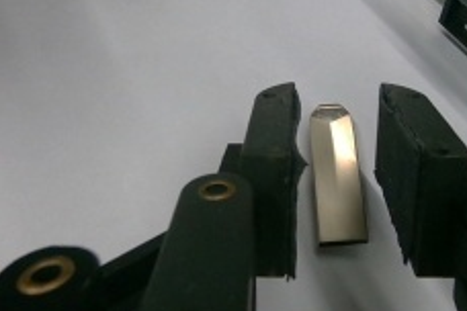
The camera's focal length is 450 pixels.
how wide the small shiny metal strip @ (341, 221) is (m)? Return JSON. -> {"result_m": 0.012}
